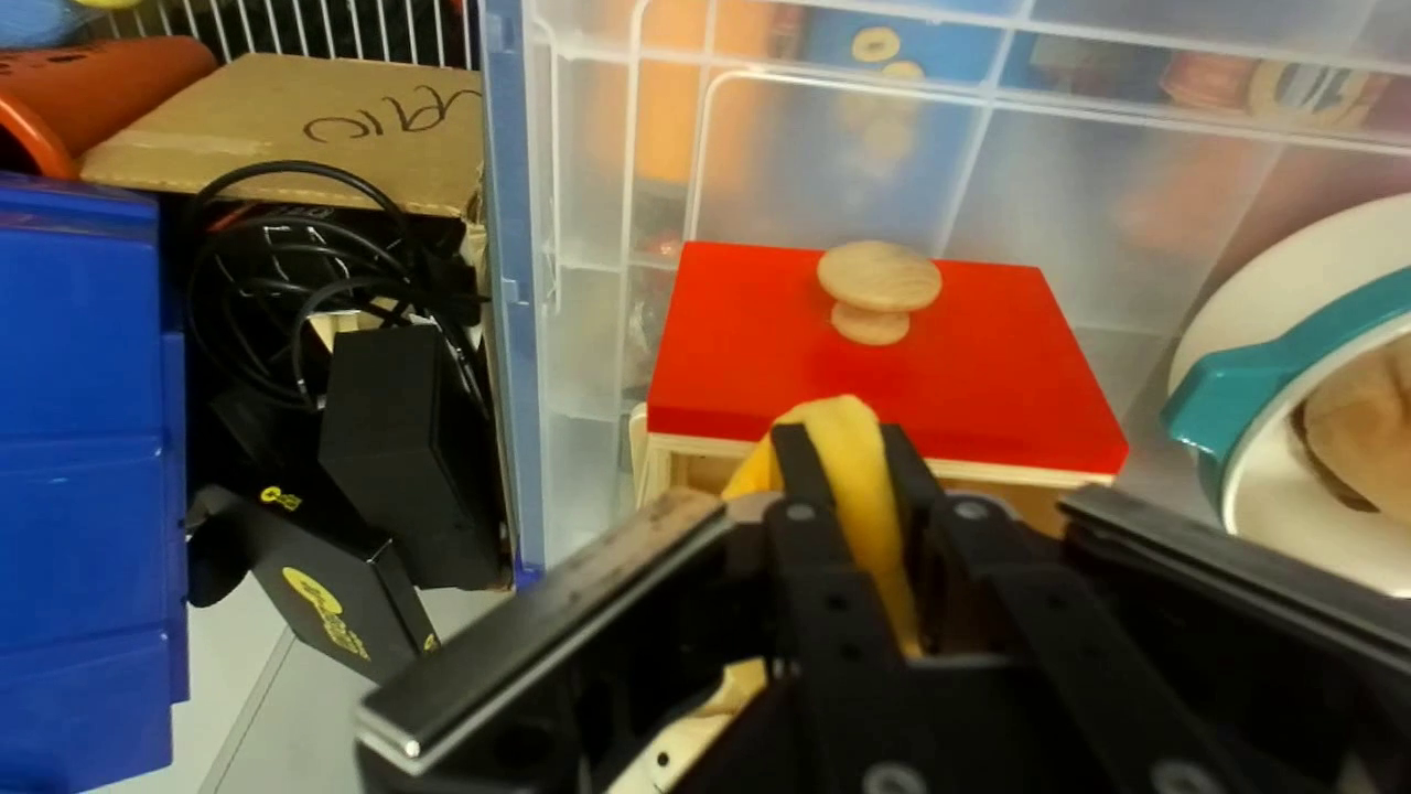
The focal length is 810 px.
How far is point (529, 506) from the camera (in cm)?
38.2
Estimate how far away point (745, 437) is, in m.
0.201
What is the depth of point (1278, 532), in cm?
28.1
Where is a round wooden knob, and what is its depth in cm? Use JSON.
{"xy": [879, 277], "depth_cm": 21.1}
